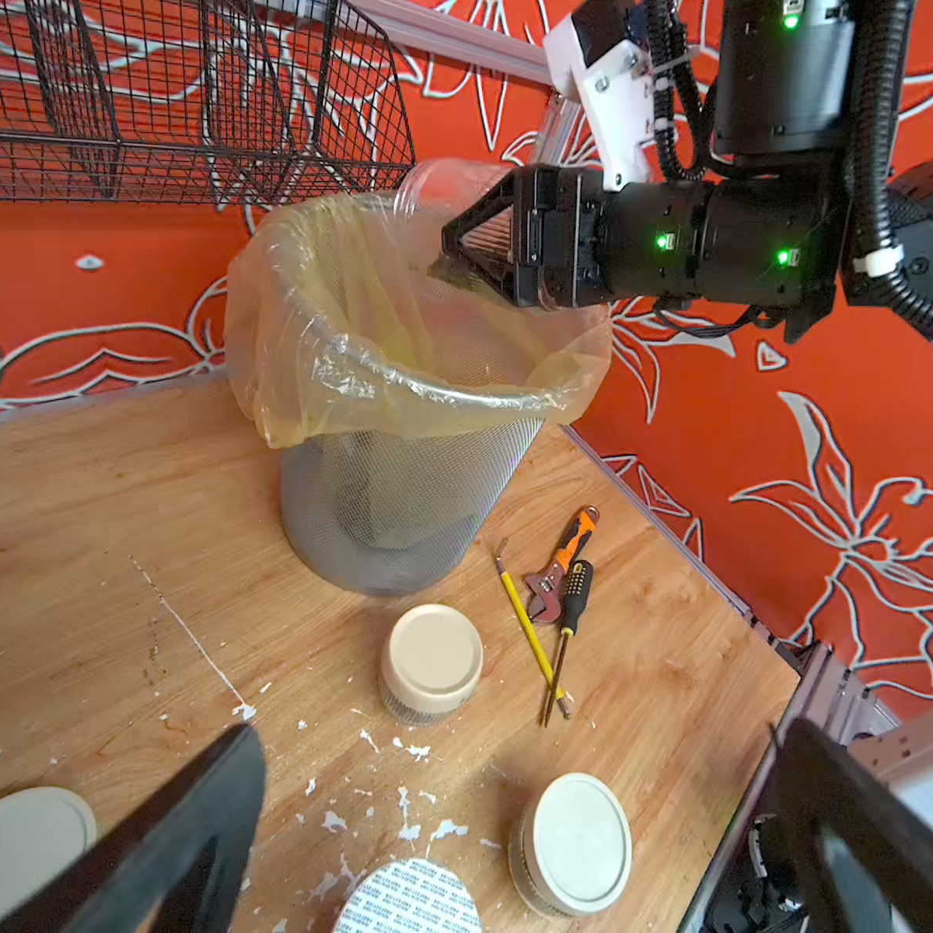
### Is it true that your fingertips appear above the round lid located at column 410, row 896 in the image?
yes

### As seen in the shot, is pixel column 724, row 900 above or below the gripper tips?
below

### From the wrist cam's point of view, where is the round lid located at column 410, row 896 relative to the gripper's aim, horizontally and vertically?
left by 5.9 cm and down by 25.1 cm

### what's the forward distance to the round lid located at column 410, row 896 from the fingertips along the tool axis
9.3 cm

